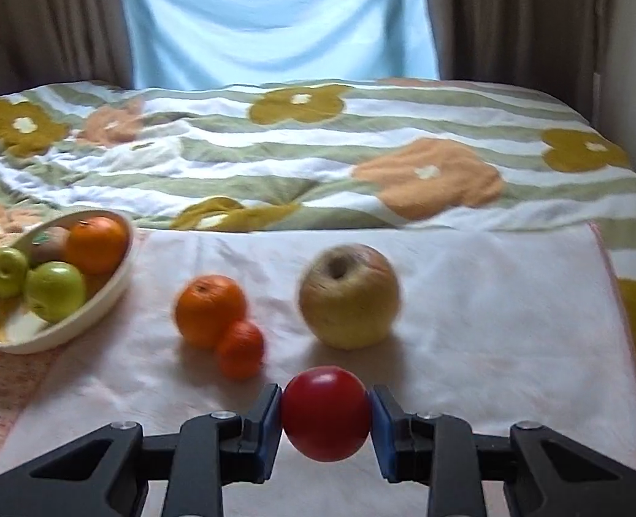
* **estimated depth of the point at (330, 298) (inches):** 11.6
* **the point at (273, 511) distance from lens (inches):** 9.2
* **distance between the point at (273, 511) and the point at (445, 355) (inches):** 6.3
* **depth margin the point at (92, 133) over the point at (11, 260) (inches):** 33.9
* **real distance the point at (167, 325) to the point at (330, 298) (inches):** 5.9
